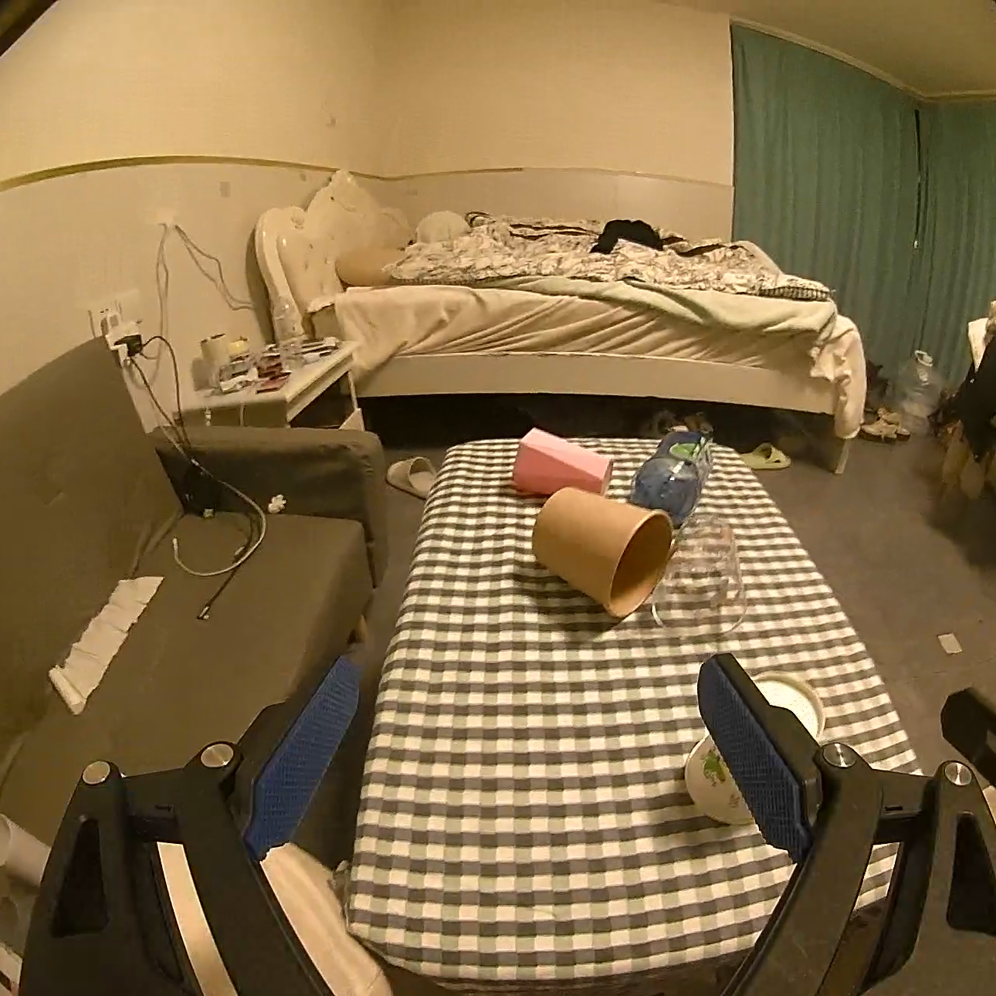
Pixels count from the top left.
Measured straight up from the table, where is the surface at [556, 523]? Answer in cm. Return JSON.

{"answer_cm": 6.3}

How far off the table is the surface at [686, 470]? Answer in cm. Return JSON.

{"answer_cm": 5.9}

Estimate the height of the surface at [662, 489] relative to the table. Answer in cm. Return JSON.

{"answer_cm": 4.0}

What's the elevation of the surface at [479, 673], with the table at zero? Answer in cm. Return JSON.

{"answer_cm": 0.0}

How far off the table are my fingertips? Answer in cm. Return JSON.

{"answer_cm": 18.2}

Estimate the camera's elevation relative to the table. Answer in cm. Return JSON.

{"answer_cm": 28.8}

